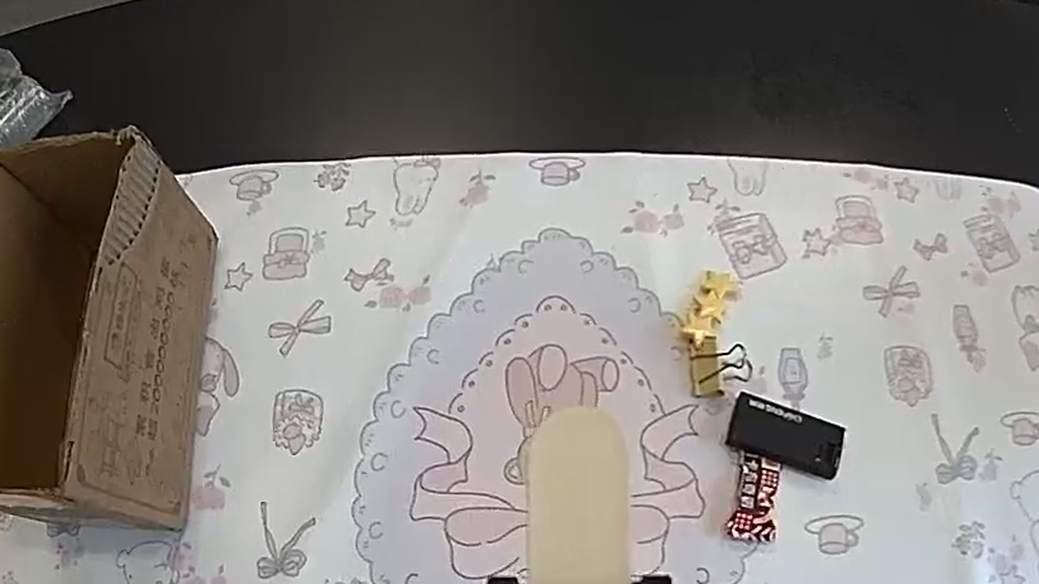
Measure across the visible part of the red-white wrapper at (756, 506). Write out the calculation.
Real span ≈ 4.7 cm
Endpoints: (748, 542), (766, 462)
Span in pixels = √((766 − 748)² + (542 − 462)²) = 82 px
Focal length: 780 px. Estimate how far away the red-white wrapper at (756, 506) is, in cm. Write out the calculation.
Depth = focal length × real span ÷ span in pixels = 780 × 4.7 ÷ 82 = 44.7 cm
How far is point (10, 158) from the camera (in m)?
0.341
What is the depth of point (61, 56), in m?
0.526
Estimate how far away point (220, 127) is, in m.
0.501
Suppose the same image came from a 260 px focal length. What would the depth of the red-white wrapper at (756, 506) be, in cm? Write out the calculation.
Depth = focal length × real span ÷ span in pixels = 260 × 4.7 ÷ 82 = 14.9 cm
